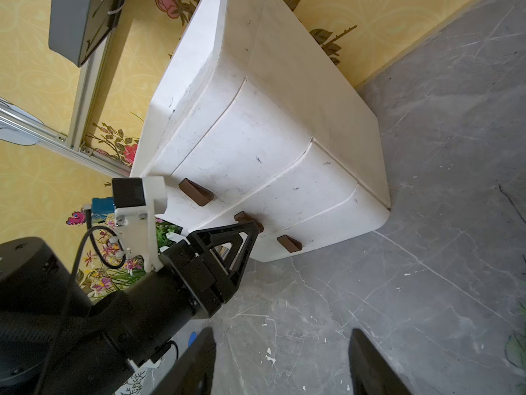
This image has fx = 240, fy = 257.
What's the lateral misalignment of the brown handle at pixel (195, 191) relative to the jaws in centimeters?
9.0 to the left
What is the depth gap between the gripper fingertips and the brown handle at pixel (195, 191), along the approach direction only in centimeters? Leave out the unit.
17.7
Moving forward 46 centimeters along where it's aimed, does the hand stay short of the bottom drawer at pixel (360, 215)?
Nope
